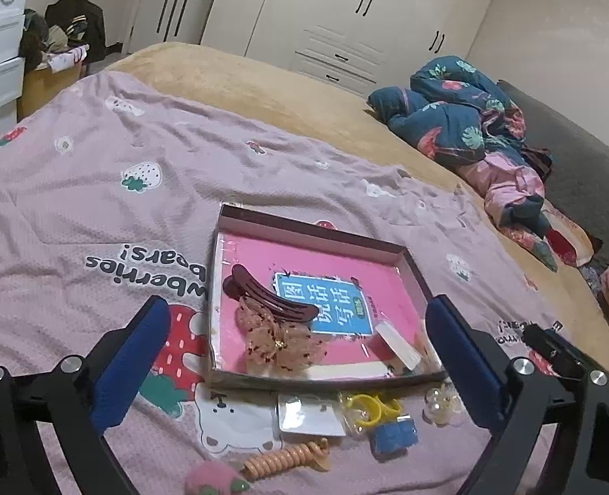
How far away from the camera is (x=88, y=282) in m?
0.263

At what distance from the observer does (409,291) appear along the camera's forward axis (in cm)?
46.8

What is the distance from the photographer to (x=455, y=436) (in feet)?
0.951

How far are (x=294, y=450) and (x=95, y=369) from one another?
0.217 m

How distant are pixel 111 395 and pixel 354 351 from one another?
0.310 metres

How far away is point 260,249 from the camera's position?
1.349ft

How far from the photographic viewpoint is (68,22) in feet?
3.670

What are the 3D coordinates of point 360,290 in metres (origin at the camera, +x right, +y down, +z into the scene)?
(0.077, 0.060, 0.427)

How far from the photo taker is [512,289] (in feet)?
1.891

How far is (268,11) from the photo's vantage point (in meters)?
1.985

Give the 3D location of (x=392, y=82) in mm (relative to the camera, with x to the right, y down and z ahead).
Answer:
(828, -1504, 2535)

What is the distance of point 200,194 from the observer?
42.9 centimetres

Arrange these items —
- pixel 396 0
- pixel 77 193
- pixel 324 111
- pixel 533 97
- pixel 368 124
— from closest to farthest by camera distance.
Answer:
pixel 77 193, pixel 324 111, pixel 368 124, pixel 533 97, pixel 396 0

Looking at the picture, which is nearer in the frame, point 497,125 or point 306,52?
point 497,125

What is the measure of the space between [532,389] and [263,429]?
0.236 meters

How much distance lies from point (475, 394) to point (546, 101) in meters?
2.549

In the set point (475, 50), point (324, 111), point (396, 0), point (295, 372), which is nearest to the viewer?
point (295, 372)

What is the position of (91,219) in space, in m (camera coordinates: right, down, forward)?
(-0.251, -0.027, 0.306)

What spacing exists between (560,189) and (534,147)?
35.6 centimetres

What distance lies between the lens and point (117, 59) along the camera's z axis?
2.215 metres

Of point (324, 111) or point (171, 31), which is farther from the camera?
point (171, 31)

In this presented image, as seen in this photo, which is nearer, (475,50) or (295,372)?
(295,372)

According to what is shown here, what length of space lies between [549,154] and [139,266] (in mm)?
2037
